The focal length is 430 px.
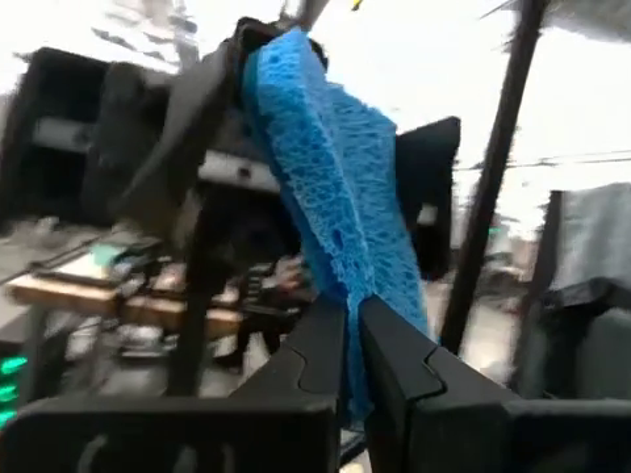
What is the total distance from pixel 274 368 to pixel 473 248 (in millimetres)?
605

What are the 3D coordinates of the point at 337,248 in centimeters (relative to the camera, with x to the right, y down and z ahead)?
(0.5, 0.3, 10.2)

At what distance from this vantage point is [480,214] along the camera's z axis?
620mm

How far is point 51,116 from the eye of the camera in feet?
0.51

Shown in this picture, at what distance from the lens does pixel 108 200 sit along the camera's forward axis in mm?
146

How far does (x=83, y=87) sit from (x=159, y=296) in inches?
77.21

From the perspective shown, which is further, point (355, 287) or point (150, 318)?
point (150, 318)

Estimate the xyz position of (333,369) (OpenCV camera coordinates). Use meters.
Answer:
(0.003, 0.021, 0.065)

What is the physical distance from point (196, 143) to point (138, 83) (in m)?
0.05

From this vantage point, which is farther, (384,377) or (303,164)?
(303,164)

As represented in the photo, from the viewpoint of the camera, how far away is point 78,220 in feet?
0.49

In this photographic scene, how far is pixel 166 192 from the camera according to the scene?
133 millimetres

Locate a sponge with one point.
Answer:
(354, 344)

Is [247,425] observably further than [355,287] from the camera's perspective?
No

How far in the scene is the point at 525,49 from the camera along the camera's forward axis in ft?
1.95

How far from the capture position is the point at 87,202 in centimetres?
14.8

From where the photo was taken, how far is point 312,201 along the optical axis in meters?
0.10
